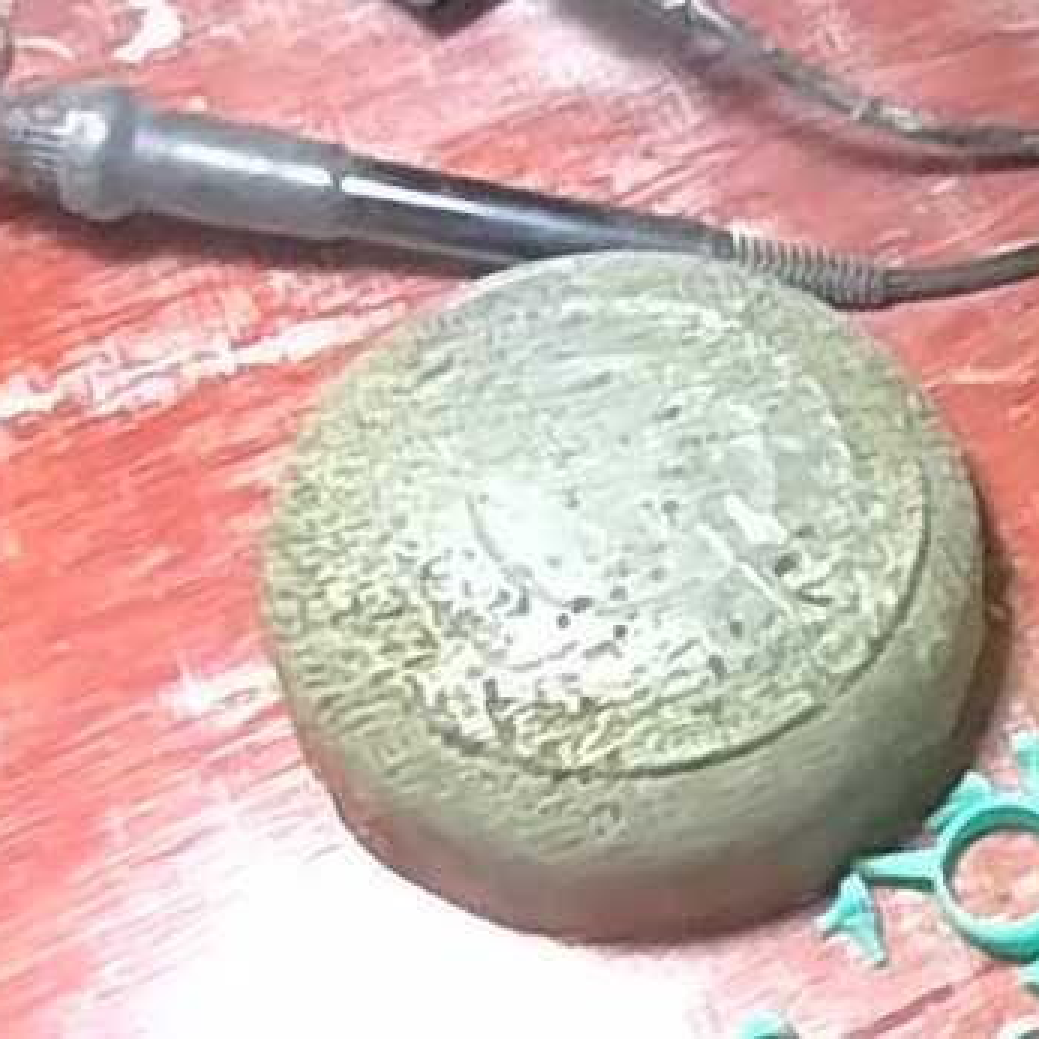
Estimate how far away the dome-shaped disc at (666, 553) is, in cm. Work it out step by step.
Edge pixels: (260, 589), (987, 585)
Real size ≈ 11.0 cm
Size in pixels = √((987 - 260)² + (589 - 585)²) = 727 px
Focal length ≈ 1900 px
Distance = focal length · real size / size in pixels = 1900 · 11.0 / 727 = 28.7 cm
